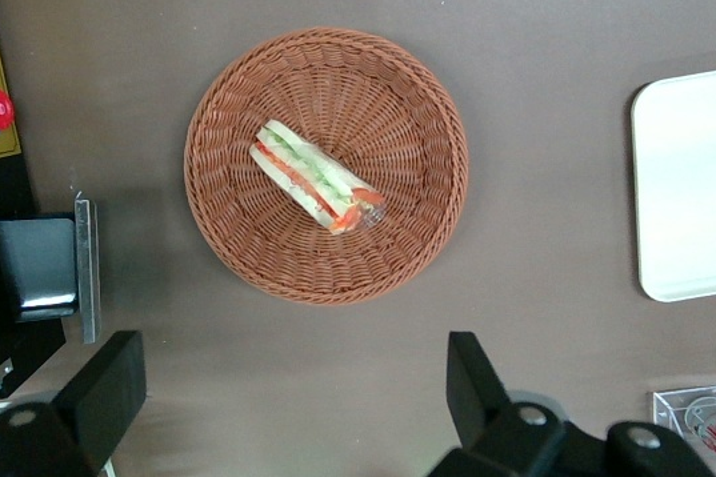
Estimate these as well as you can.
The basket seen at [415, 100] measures 29.1 centimetres across.
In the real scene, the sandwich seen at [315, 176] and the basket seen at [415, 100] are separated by 14.0 centimetres, point to point.
